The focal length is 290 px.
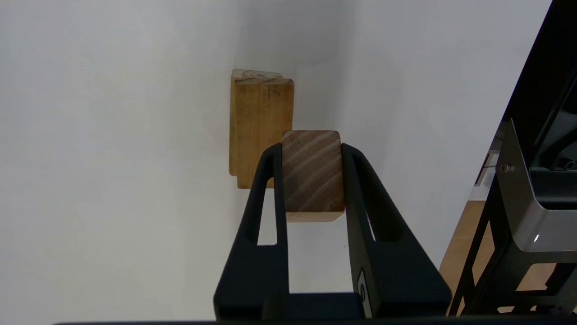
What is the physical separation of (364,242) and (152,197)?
0.589 feet

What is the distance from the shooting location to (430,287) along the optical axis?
0.067 metres

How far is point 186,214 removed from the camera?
0.725 feet

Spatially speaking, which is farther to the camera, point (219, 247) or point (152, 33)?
point (219, 247)

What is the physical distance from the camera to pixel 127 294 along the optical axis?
253 millimetres

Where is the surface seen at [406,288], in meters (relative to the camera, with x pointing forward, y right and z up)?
(0.066, 0.026, -0.028)

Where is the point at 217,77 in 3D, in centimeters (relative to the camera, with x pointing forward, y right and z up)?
(17.7, -4.6, 5.4)

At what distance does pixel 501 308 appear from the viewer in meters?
0.343

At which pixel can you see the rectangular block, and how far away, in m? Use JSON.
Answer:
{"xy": [259, 122], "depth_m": 0.146}

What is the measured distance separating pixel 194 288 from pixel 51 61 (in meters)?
0.200

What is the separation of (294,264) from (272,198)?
0.073 m

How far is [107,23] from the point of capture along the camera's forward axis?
6.18 inches

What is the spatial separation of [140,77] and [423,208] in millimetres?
232

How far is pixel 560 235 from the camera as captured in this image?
27.8cm

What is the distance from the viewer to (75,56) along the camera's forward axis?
6.40 inches

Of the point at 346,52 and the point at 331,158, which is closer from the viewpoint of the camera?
the point at 331,158

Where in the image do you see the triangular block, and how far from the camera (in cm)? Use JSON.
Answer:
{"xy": [313, 174], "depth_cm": 11.6}

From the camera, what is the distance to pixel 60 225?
212 mm

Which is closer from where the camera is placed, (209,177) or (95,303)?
(209,177)
